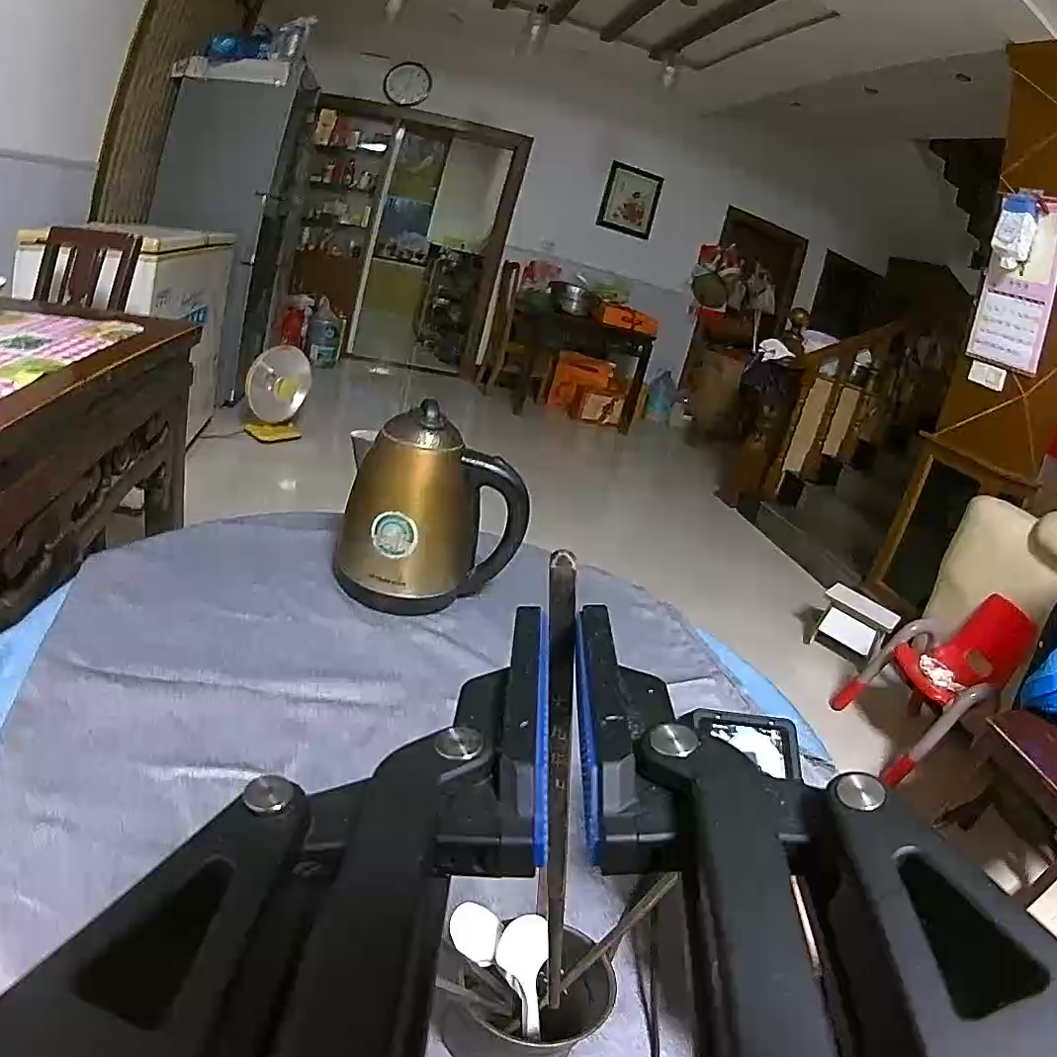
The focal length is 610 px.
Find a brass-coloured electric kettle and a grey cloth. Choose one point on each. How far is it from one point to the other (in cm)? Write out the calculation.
Brass-coloured electric kettle: pixel (411, 513), depth ≈ 64.4 cm
Grey cloth: pixel (203, 660), depth ≈ 48.8 cm
Offset across the image ≈ 22.5 cm
Depth offset = 64.4 − 48.8 = 15.6 cm
Straight-line distance = √(offset across the image² + depth offset²) = √(22.5² + 15.6²) = 27.4 cm
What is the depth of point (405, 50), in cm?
373.6
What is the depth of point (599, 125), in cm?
430.6
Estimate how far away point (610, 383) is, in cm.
445.4
